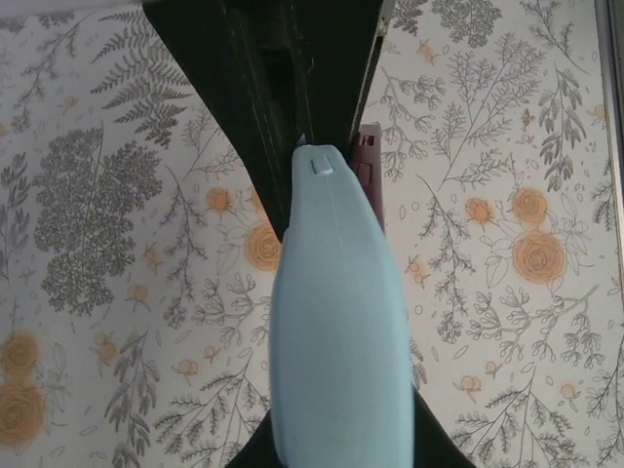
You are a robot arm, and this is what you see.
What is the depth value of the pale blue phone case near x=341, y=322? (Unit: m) Estimated at 0.074 m.
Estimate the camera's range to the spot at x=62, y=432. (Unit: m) Roughly 0.312 m.
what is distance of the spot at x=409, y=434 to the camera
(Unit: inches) It's roughly 2.8 in from the lens.
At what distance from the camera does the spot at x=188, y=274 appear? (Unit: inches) Maybe 13.0 in.
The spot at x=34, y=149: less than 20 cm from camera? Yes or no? no
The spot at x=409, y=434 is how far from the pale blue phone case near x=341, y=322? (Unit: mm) 22 mm or so.
